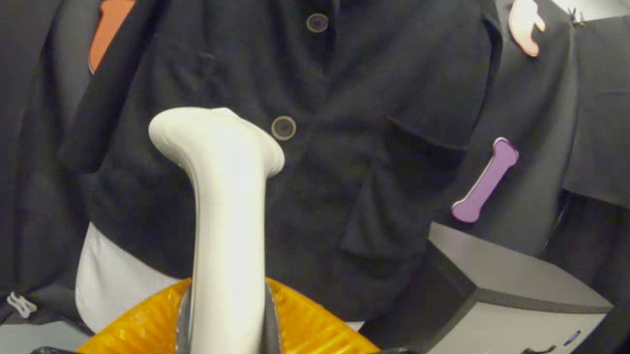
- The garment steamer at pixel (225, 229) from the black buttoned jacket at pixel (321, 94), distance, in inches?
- 2.5 inches.
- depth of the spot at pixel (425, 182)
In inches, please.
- 4.9 inches.
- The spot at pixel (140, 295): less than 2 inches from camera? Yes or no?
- No.
